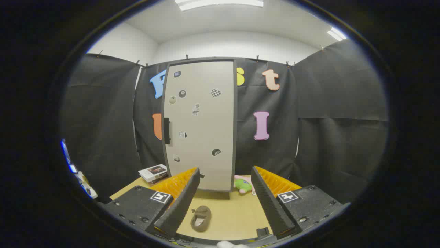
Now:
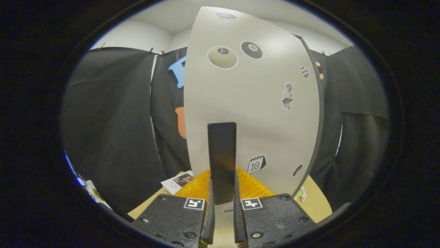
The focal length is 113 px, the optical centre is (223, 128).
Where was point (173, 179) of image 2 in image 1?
[147, 169]
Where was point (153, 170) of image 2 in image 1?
[132, 165]
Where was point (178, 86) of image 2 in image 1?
[156, 96]
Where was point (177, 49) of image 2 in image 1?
[158, 63]
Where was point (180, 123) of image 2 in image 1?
[156, 126]
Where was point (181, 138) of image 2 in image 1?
[156, 138]
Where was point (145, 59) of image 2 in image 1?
[132, 70]
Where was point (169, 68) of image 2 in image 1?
[150, 80]
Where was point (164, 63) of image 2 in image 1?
[147, 74]
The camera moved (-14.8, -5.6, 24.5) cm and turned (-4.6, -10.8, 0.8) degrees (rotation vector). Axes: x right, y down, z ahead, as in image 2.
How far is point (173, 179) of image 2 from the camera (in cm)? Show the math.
Same point in image 1: (147, 169)
Lens distortion: too large to triangulate
Depth by eye ≈ 62.0 cm
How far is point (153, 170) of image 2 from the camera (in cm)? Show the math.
Same point in image 1: (132, 165)
Lens distortion: too large to triangulate
Depth by eye ≈ 87.8 cm
